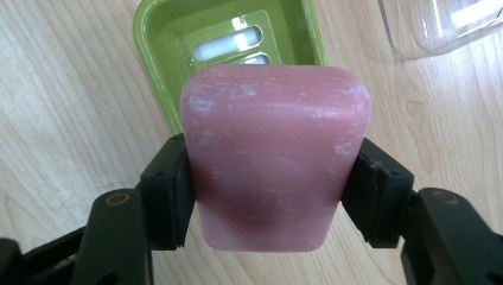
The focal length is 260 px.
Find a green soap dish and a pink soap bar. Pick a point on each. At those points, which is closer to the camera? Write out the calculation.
Green soap dish: pixel (195, 33), depth ≈ 14.4 cm
Pink soap bar: pixel (274, 119), depth ≈ 6.1 cm
Compare the depths: 6.1 < 14.4
Closer: pink soap bar
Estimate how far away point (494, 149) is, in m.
0.208
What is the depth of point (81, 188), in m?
0.165
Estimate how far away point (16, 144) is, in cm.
15.5
